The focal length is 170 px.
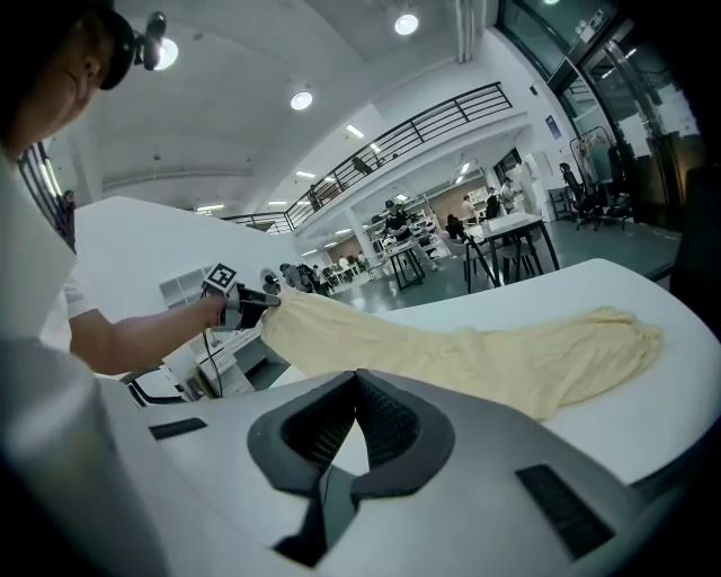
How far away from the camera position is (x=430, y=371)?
1.035ft

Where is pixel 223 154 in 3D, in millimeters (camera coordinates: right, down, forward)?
(-4439, -4334, 3981)

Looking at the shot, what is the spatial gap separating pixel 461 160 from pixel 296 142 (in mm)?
5377

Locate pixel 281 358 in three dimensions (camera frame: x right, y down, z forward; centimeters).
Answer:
(-120.9, 118.9, 247.6)

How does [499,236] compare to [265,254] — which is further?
[265,254]

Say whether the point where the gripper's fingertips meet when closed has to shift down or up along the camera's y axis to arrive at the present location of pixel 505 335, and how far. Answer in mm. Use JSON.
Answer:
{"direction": "down", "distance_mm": 56}

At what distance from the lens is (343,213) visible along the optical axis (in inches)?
206.56

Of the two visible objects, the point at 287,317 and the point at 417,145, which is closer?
the point at 287,317

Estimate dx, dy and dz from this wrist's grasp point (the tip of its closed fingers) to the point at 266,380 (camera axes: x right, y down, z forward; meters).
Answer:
(-1.310, 1.345, 2.026)

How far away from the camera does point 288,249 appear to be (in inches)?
156.54

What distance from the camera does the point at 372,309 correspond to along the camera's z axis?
3072mm

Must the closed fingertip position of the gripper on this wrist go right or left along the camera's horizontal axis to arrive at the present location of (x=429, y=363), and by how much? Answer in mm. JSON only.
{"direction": "right", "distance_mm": 165}

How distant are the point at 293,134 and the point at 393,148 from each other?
10.783ft

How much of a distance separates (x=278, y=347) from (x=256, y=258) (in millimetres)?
3285

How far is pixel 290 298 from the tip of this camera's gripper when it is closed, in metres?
0.39

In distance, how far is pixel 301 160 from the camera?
5541 mm

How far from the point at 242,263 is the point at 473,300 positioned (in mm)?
3399

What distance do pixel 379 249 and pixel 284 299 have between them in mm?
4973

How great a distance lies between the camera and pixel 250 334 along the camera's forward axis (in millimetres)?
2273

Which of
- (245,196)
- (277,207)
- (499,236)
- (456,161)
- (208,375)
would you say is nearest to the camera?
(499,236)

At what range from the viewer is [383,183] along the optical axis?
13.661 ft

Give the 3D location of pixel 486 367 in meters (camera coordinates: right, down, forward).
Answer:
(0.234, 0.151, 0.247)

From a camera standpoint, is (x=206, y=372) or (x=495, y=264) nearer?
(x=495, y=264)

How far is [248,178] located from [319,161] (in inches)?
122.90

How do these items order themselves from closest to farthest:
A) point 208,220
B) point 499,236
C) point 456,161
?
point 499,236, point 208,220, point 456,161

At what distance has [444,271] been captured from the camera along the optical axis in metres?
3.23

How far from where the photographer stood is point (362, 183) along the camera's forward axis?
168.86 inches
